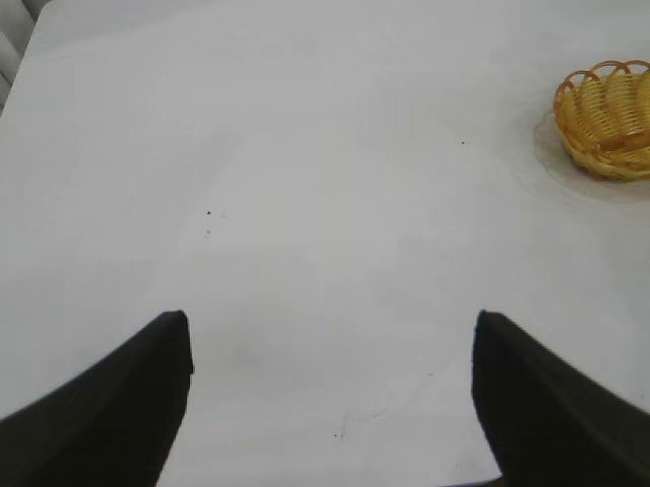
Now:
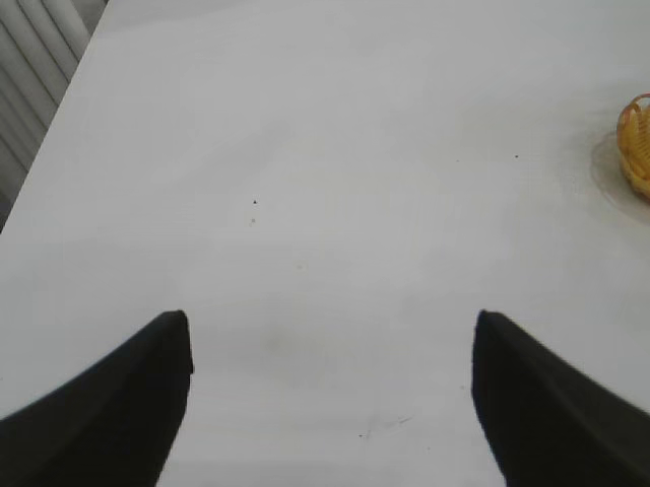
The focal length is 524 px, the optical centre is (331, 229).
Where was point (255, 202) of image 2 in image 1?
[209, 212]
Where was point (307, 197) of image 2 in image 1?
[261, 202]
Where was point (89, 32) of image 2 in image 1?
[19, 53]
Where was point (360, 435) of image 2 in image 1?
[335, 435]
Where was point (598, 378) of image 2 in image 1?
[559, 350]
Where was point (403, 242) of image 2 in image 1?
[361, 238]
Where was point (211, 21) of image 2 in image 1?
[146, 33]
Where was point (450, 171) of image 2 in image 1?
[400, 163]
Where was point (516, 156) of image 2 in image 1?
[462, 142]
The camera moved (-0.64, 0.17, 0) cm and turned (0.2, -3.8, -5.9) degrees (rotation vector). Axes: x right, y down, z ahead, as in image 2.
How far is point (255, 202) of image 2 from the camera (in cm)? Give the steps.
Match in image 1: (209, 212)
Lens distortion: small
Corrected for the turn = (209, 212) rotated by (-0.2, 3.8, 5.9) degrees = (247, 204)
Parallax in x = 247 - 255 = -8 px, too small to triangulate
Depth by eye ≈ 43.9 cm
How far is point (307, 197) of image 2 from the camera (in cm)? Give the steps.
Match in image 1: (261, 202)
Lens distortion: small
Corrected for the turn = (261, 202) rotated by (-0.2, 3.8, 5.9) degrees = (299, 199)
Parallax in x = 299 - 307 = -8 px, too small to triangulate
Depth by eye ≈ 43.8 cm
